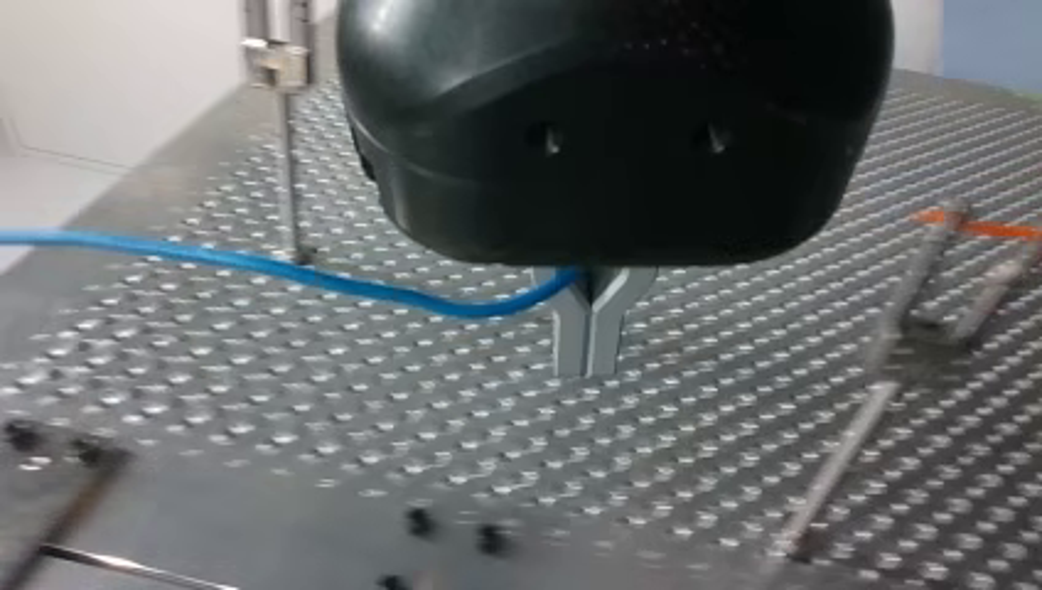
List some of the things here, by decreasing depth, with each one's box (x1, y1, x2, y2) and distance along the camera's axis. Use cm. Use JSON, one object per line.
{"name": "metal rod", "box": [275, 91, 310, 263], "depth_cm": 40.7}
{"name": "black screw", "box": [5, 420, 44, 452], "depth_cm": 31.0}
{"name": "black screw", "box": [71, 435, 108, 467], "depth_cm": 30.8}
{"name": "black screw", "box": [405, 506, 435, 538], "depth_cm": 30.5}
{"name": "black screw", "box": [477, 524, 509, 556], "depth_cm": 30.3}
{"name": "metal rod", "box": [42, 546, 238, 590], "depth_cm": 27.9}
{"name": "metal rod", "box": [777, 381, 902, 558], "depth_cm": 27.4}

